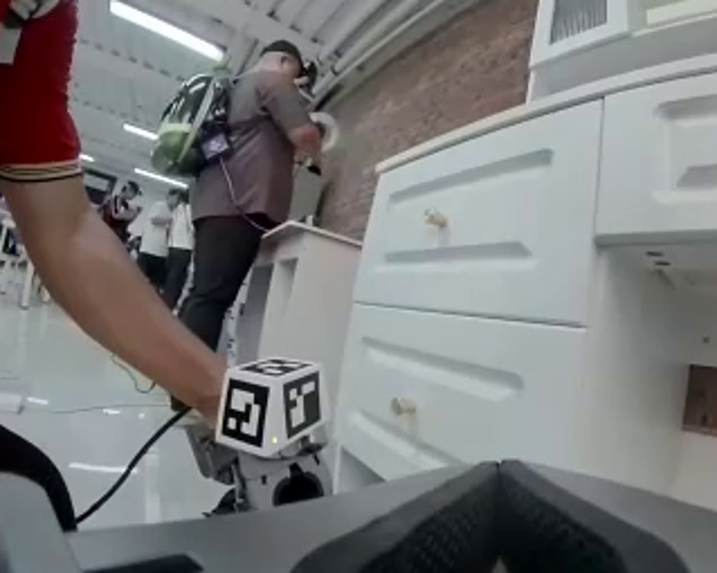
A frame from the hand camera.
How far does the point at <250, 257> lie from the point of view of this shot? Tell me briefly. Roughly 142.8 cm.
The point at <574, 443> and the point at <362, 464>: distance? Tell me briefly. I get 33.8 cm.
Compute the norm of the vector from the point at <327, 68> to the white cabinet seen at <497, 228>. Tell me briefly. My estimate is 320.6 cm.
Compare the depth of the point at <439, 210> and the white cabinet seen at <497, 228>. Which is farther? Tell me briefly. The farther one is the point at <439, 210>.
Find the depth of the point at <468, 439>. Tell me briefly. Maybe 29.3 cm.
